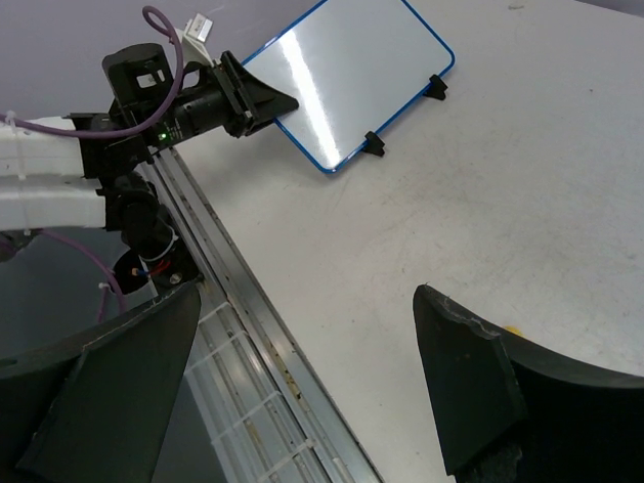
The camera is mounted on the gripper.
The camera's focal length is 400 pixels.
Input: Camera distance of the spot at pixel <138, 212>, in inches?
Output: 20.9 in
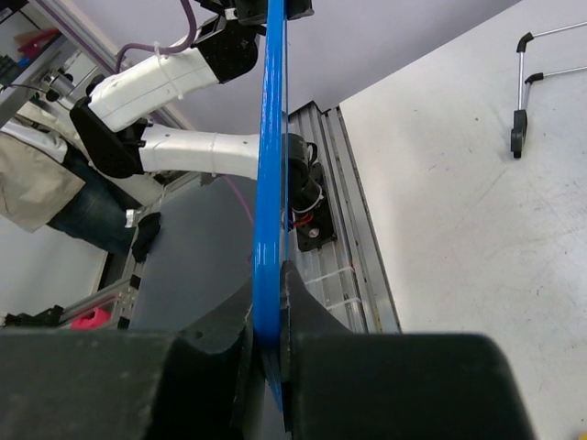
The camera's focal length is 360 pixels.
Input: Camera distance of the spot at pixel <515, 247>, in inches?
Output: 16.8 in
